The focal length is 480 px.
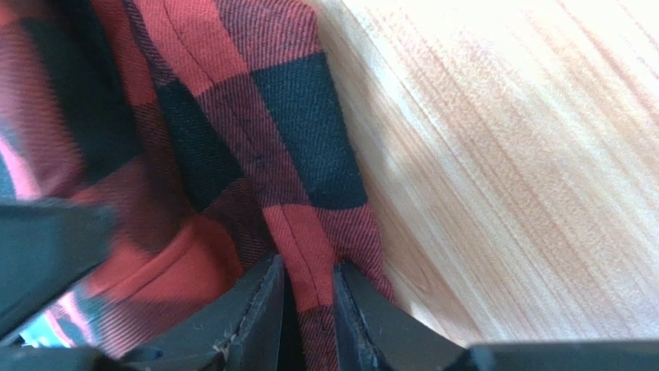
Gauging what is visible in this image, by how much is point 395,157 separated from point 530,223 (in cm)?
3.5

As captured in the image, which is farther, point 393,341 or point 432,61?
point 432,61

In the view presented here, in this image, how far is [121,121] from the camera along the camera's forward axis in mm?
125

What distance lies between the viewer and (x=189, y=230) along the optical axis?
0.133 meters

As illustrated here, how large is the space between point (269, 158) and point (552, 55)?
69 mm

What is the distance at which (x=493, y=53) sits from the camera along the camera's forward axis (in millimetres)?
95

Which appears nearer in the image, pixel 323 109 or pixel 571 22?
pixel 571 22

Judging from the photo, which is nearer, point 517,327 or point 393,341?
point 393,341

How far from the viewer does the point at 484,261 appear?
0.389ft

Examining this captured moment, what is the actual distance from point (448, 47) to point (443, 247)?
0.051 metres

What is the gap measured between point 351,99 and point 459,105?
28mm

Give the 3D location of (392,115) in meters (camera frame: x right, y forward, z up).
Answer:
(0.015, 0.116, 0.017)

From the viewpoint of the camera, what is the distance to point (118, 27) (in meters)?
0.130

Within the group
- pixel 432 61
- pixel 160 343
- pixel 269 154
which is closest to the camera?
pixel 160 343

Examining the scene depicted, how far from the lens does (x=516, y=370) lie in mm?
33

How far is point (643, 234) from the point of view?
9.3cm

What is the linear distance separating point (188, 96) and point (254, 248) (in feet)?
0.157

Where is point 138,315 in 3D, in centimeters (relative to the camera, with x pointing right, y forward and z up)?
(-5.0, 12.1, -3.4)

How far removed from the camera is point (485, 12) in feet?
0.303

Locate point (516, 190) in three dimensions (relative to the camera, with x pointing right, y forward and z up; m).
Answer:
(0.040, 0.105, -0.001)

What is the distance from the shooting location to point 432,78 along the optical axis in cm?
10.5

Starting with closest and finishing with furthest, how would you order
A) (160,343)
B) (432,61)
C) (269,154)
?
1. (160,343)
2. (432,61)
3. (269,154)

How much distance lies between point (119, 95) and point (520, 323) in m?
0.121
